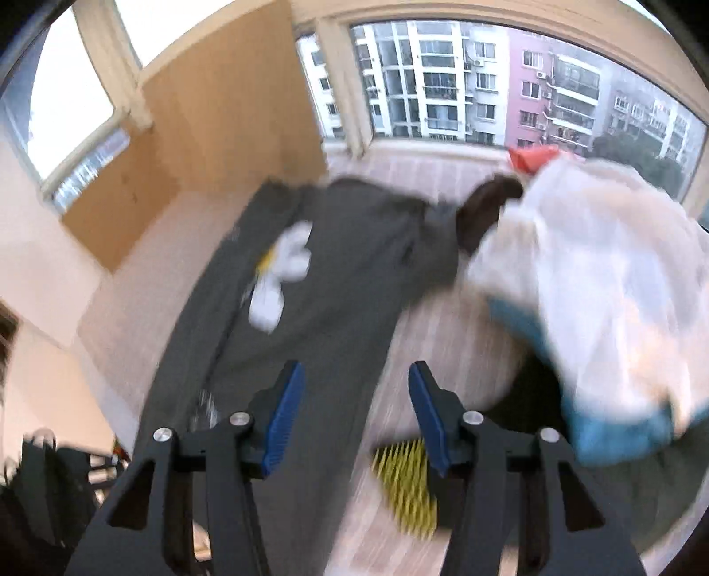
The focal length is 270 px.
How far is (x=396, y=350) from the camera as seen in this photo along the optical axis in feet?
1.026

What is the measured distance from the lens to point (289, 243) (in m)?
0.434

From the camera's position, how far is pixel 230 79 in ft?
1.290

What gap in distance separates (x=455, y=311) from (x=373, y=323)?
10.4cm

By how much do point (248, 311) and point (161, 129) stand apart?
0.627m

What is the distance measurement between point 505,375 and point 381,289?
186 mm

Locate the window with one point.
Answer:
(487, 83)

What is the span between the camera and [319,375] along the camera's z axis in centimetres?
30.4

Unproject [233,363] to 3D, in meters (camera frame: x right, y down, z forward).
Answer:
(-0.161, 0.089, 0.329)

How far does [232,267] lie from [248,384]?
8.50 inches

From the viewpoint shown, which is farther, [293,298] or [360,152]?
[360,152]

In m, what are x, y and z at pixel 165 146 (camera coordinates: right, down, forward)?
(-0.539, -0.424, 0.547)

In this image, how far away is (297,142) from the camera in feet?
1.612

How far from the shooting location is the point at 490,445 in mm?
64

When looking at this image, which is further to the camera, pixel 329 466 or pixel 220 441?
pixel 329 466

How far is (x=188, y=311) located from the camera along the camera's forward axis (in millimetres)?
399

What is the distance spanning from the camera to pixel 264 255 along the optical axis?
0.431 meters
